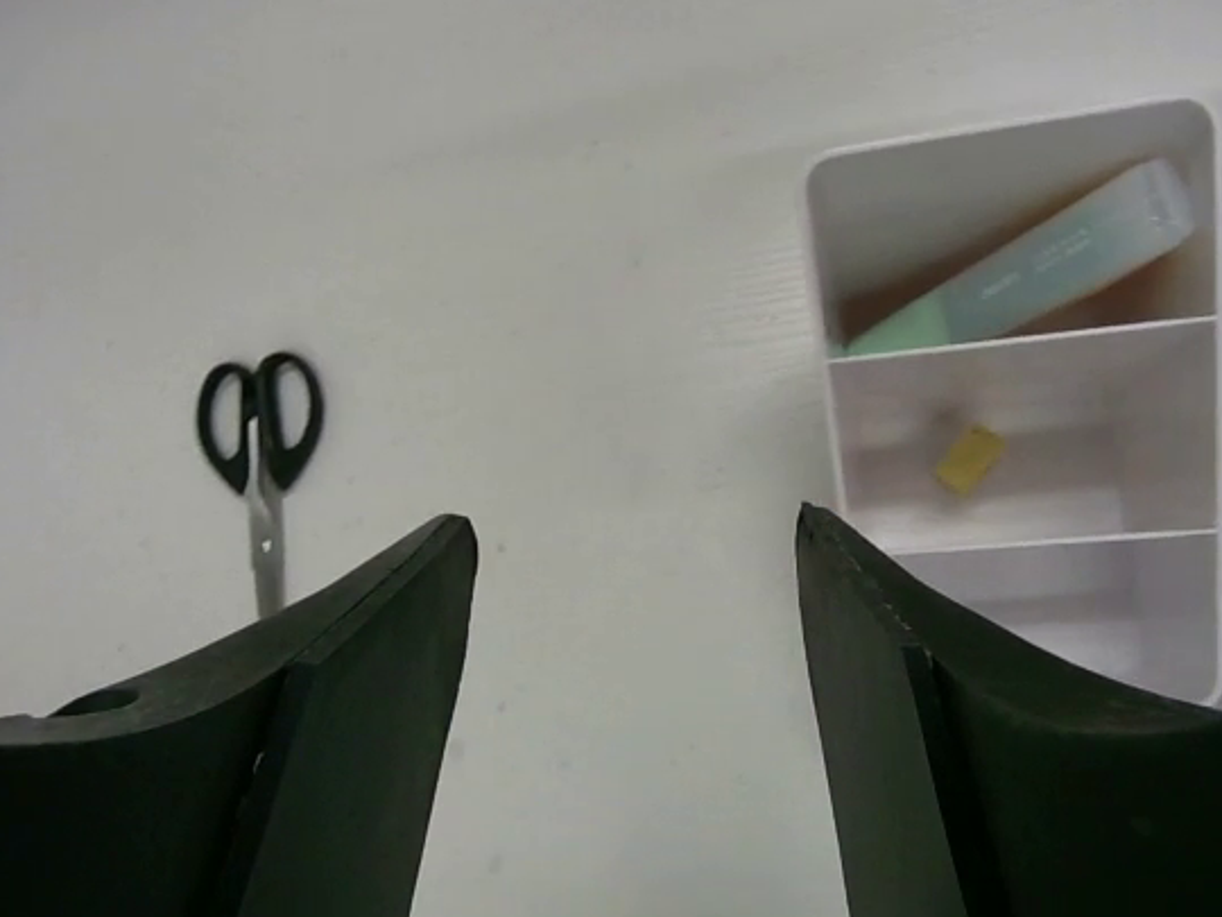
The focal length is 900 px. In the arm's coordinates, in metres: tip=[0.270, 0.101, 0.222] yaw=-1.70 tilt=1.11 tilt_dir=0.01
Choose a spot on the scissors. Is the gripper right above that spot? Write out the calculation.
Scissors: pixel (265, 465)
Spot straight below the gripper: (796, 573)
Offset right in the picture ≈ -0.233 m
Offset up in the picture ≈ 0.050 m
Picture right, in the arm's axes = (cos(yaw), sin(yaw)) = (cos(-1.70), sin(-1.70)) = (-0.129, -0.992)
Picture up, in the arm's axes = (-sin(yaw), cos(yaw)) = (0.992, -0.129)
Move = offset right × picture right + offset up × picture up = -0.233 × (-0.129, -0.992) + 0.050 × (0.992, -0.129) = (0.080, 0.225) m
New position = tip + move = (0.270, 0.101) + (0.080, 0.225) = (0.350, 0.326) m
Length of the move = √(0.080² + 0.225²) = 0.239 m
Lined up (within 0.02 m)? 0.239 ≥ 0.02, so no
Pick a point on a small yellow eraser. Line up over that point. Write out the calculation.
Small yellow eraser: pixel (974, 451)
Spot straight below the gripper: (796, 573)
Offset right in the picture ≈ 0.065 m
Offset up in the picture ≈ 0.037 m
Picture right, in the arm's axes = (cos(yaw), sin(yaw)) = (cos(-1.70), sin(-1.70)) = (-0.129, -0.992)
Picture up, in the arm's axes = (-sin(yaw), cos(yaw)) = (0.992, -0.129)
Move = offset right × picture right + offset up × picture up = 0.065 × (-0.129, -0.992) + 0.037 × (0.992, -0.129) = (0.028, -0.069) m
New position = tip + move = (0.270, 0.101) + (0.028, -0.069) = (0.298, 0.032) m
Length of the move = √(0.028² + (-0.069)²) = 0.074 m
Lined up to begin with (within 0.02 m)? 0.074 ≥ 0.02, so no
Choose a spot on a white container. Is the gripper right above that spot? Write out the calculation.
White container: pixel (1085, 544)
Spot straight below the gripper: (796, 573)
Offset right in the picture ≈ 0.100 m
Offset up in the picture ≈ 0.007 m
Picture right, in the arm's axes = (cos(yaw), sin(yaw)) = (cos(-1.70), sin(-1.70)) = (-0.129, -0.992)
Picture up, in the arm's axes = (-sin(yaw), cos(yaw)) = (0.992, -0.129)
Move = offset right × picture right + offset up × picture up = 0.100 × (-0.129, -0.992) + 0.007 × (0.992, -0.129) = (-0.006, -0.100) m
New position = tip + move = (0.270, 0.101) + (-0.006, -0.100) = (0.264, 0.001) m
Length of the move = √((-0.006)² + (-0.100)²) = 0.100 m
Lined up (within 0.02 m)? 0.100 ≥ 0.02, so no
